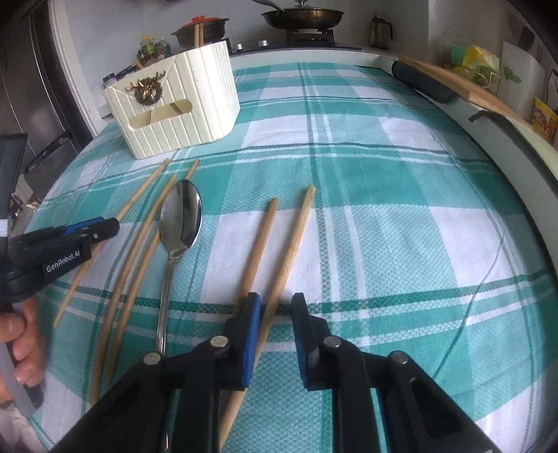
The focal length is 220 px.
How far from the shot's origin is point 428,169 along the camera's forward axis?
0.19m

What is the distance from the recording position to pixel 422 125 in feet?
0.85

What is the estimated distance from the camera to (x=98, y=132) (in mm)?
608

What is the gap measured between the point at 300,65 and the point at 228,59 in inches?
14.91

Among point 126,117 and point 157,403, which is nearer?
point 157,403

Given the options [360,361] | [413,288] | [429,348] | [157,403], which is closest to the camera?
[157,403]

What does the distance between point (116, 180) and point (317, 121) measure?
29.1 cm

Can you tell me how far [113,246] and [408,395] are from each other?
0.24m

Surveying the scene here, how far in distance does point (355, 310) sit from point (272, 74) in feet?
1.89

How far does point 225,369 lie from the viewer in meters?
0.07

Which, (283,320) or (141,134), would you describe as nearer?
(283,320)

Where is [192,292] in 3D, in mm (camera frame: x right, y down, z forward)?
(-58, 44, 136)

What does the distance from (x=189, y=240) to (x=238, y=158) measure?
0.11 m

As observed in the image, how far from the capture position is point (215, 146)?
253 mm

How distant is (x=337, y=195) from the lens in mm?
178

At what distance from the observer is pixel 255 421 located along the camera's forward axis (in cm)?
8.2

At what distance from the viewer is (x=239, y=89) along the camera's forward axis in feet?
1.35

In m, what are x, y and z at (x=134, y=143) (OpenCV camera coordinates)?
(-0.201, -0.121, 0.247)

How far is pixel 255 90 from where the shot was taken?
1.294 feet

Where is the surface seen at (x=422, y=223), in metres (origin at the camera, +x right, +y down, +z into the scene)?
(0.116, -0.004, 0.151)

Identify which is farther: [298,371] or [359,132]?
[359,132]

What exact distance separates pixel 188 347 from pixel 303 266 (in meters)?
0.09

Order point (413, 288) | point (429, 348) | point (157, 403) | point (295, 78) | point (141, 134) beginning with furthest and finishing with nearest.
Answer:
point (295, 78) > point (141, 134) > point (413, 288) > point (429, 348) > point (157, 403)
